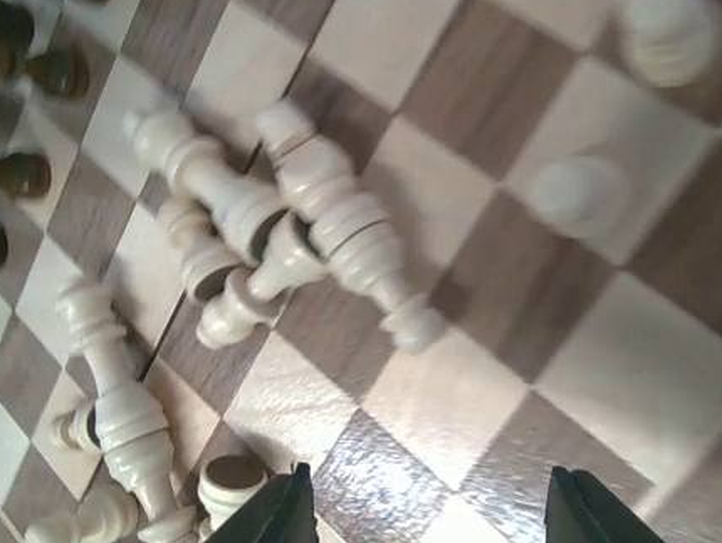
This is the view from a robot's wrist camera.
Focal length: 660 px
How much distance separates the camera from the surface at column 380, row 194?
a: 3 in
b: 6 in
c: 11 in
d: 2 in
b
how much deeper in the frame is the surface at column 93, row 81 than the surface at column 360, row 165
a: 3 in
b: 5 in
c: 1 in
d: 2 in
d
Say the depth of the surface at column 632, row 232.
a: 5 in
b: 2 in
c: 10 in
a
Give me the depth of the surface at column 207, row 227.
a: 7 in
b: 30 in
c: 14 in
a
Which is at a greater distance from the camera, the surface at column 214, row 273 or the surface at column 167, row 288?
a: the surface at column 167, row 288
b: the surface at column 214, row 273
a
